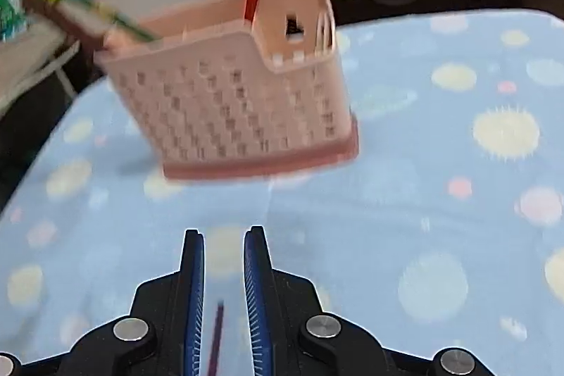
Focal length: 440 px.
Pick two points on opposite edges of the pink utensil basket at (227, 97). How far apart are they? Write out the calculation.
Real size ~ 15.4 cm
Edges: (207, 0), (245, 176)
Size in the image = sqrt((245 - 207)**2 + (176 - 0)**2) = 180 px
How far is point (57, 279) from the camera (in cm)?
36.6
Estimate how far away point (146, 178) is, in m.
0.433
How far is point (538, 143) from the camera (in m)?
0.290
